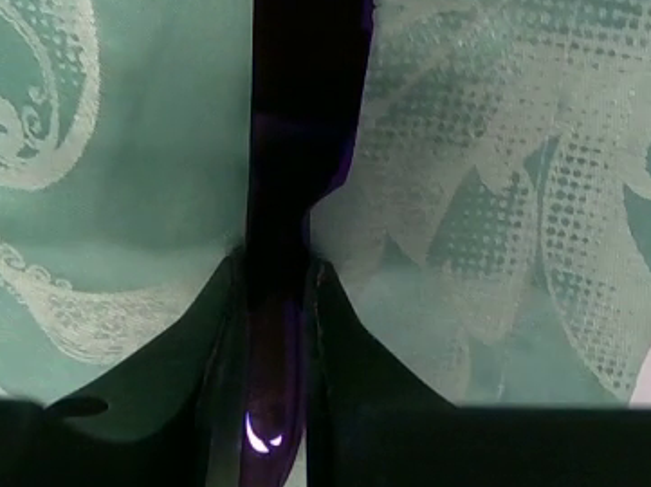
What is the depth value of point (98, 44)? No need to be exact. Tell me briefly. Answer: It's roughly 12 cm from the lens.
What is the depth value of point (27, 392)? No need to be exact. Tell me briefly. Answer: It's about 17 cm away.
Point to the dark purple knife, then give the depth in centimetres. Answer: (311, 24), 12 cm
